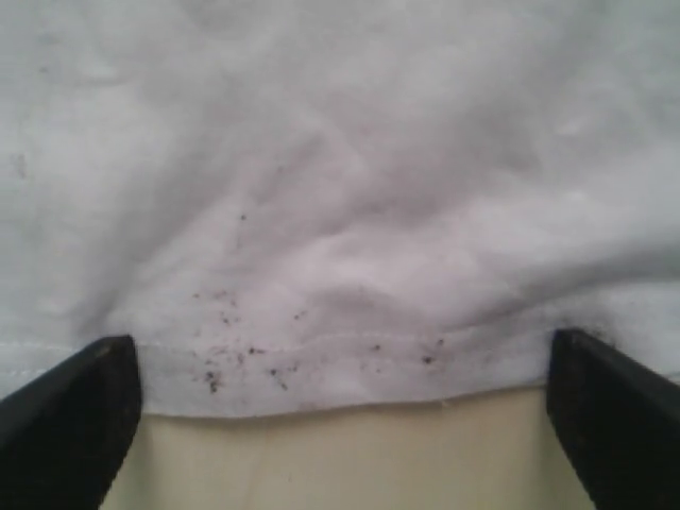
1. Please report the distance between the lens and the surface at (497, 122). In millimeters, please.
107 millimeters
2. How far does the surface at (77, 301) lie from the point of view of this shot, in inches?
4.6 inches
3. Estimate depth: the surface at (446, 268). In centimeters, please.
11.2 centimeters
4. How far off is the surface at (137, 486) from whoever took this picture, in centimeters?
13.0 centimeters
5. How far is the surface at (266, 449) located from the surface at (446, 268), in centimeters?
6.2 centimeters
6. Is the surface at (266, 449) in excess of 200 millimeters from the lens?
Nope
